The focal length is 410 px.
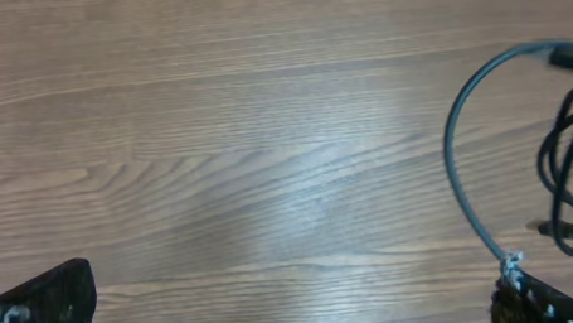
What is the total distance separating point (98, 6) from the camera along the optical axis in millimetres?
478

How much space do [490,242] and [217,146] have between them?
315mm

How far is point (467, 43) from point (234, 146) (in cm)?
30.5

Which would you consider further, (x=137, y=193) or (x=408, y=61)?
(x=408, y=61)

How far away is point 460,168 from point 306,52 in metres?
0.219

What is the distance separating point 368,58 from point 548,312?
428 mm

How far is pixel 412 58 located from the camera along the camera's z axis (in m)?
0.476

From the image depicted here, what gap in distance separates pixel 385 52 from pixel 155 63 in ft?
0.880

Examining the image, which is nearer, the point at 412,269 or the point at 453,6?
the point at 412,269

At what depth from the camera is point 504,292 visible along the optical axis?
92 mm

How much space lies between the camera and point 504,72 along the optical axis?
0.475m

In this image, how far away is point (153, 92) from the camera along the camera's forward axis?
1.511 ft

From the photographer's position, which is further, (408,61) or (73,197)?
(408,61)

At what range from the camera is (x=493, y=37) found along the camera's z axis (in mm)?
484

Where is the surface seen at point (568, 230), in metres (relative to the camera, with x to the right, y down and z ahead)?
(0.313, 0.076, 0.444)

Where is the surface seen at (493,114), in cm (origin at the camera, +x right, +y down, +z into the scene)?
(24.1, -5.5, 46.6)

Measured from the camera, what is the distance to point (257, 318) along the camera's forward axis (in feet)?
1.383

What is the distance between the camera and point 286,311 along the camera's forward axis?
42.3 cm

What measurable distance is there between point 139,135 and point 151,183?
55 millimetres

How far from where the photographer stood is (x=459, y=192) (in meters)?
0.449

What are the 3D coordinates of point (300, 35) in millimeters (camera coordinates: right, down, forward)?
(17, -148, 478)
